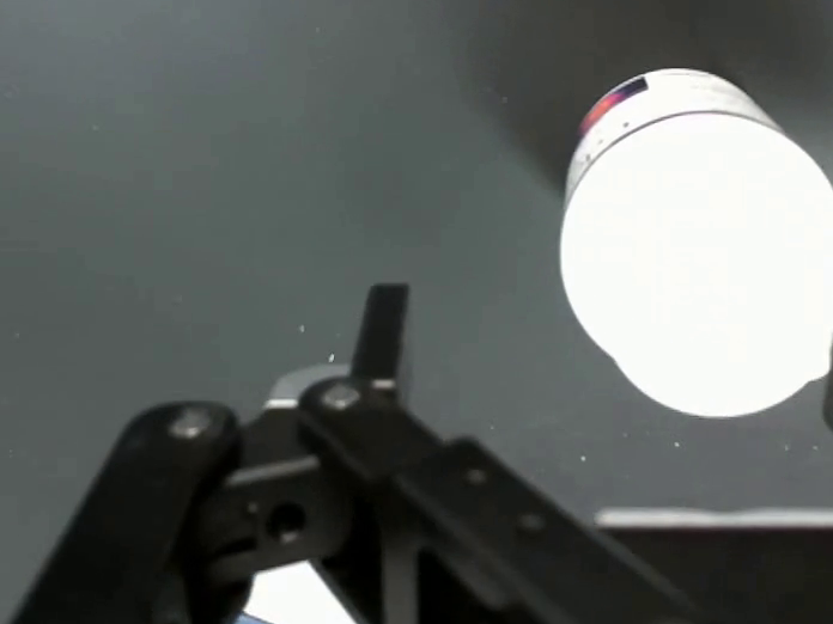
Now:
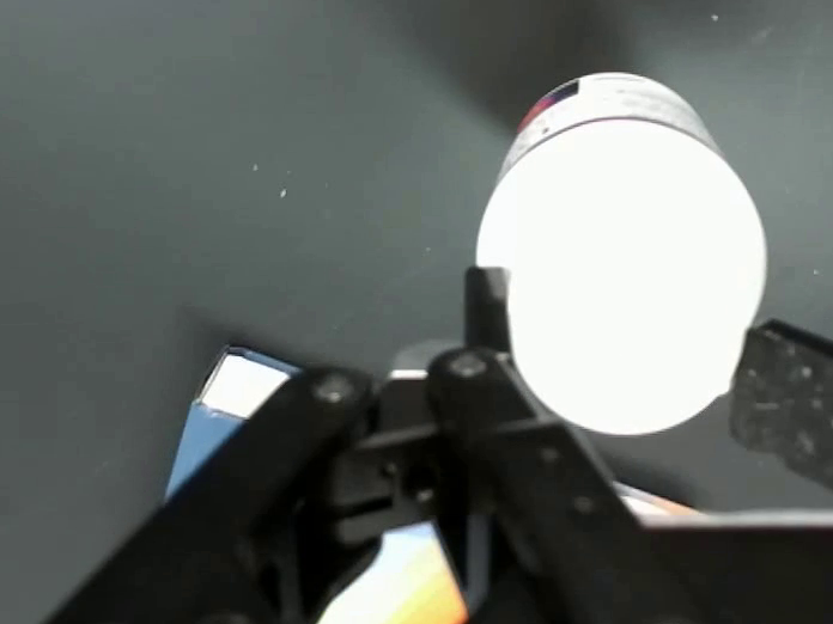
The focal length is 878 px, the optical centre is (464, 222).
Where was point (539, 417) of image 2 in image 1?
on the gripper
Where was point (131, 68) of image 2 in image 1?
[176, 214]
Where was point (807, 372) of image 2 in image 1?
on the gripper
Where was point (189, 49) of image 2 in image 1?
[240, 197]
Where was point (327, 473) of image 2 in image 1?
on the gripper
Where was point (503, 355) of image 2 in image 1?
on the gripper
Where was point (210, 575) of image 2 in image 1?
on the gripper
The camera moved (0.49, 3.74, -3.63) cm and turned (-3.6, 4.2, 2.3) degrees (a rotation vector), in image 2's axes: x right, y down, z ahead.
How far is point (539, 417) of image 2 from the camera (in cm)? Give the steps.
Same point in image 1: it moves with the camera, so can't triangulate
Depth by eye ≈ 10.7 cm
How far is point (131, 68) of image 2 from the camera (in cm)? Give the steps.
Same point in image 1: (176, 214)
Lens distortion: small
With the camera's turn undone = (176, 214) rotated by (3.6, -4.2, -2.3) degrees = (101, 171)
Parallax in y = 171 − 68 = 103 px
Pixels from centre = 171 − 222 = -51 px
Depth = (focal length × move down − pixels from centre × move ahead) / parallax = (878 × 3.74 − (-51) × (-3.63)) / 103 = (3283.72 − 185.13) / 103 = 3098.59 / 103 = 30.1 cm
